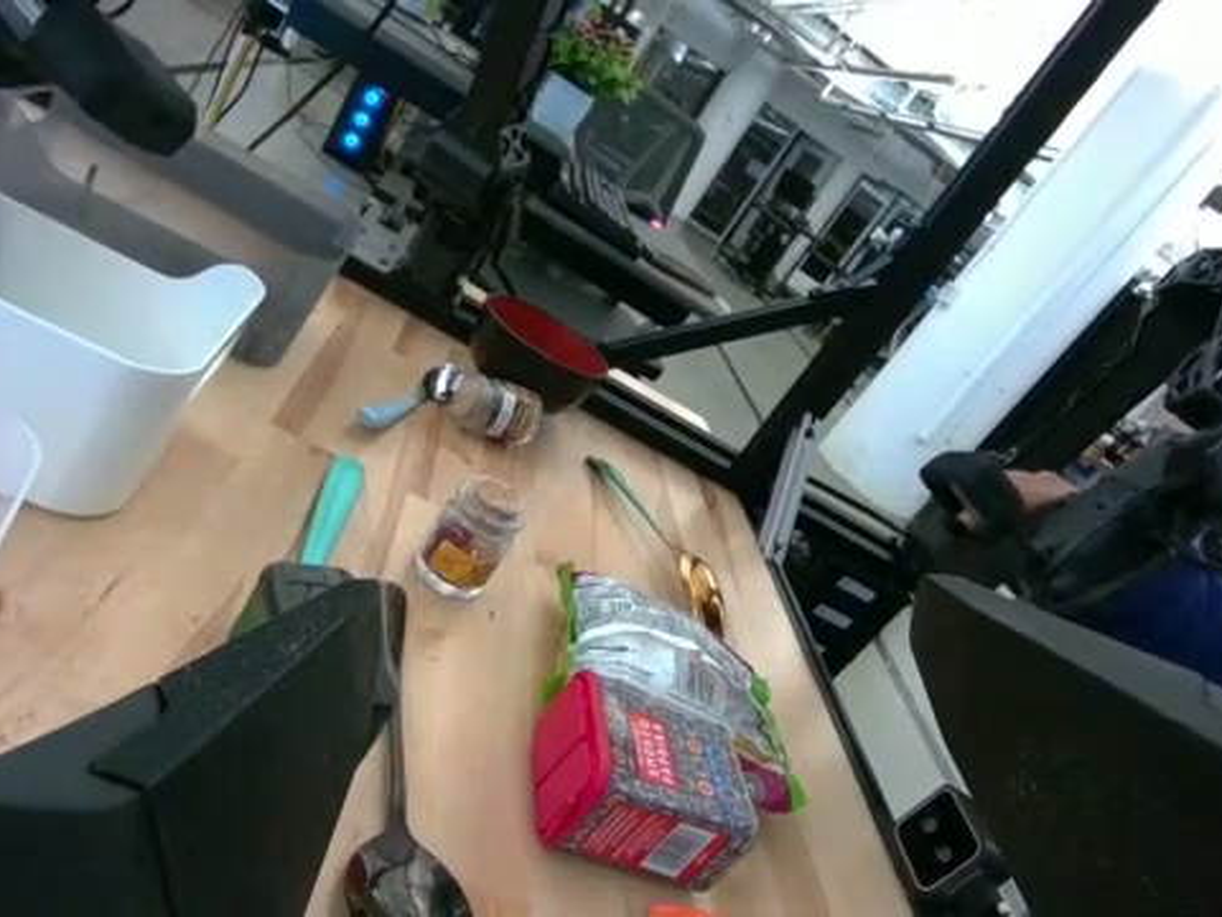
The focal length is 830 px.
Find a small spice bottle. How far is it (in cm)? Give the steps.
Position in the image: (462, 548)
Edge pixels: (438, 592), (503, 482)
Span in the image = sqrt((503 - 438)^2 + (592 - 482)^2) = 128 px
Real span ≈ 6.7 cm
Depth = focal length * real span / span in the image = 830 * 6.7 / 128 = 43.4 cm
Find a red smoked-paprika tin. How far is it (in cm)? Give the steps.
Position in the image: (645, 806)
Edge pixels: (532, 748), (754, 814)
Span in the image = sqrt((754 - 532)^2 + (814 - 748)^2) = 232 px
Real span ≈ 9.8 cm
Depth = focal length * real span / span in the image = 830 * 9.8 / 232 = 35.1 cm
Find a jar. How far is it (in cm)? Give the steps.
Position in the image: (497, 408)
Edge pixels: (453, 394), (539, 425)
Span in the image = sqrt((539 - 453)^2 + (425 - 394)^2) = 91 px
Real span ≈ 6.7 cm
Depth = focal length * real span / span in the image = 830 * 6.7 / 91 = 61.1 cm
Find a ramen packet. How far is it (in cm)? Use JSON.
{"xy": [632, 640], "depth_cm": 41.1}
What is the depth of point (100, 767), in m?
0.060
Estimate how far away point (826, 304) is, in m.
0.757
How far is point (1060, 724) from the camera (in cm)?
7.9
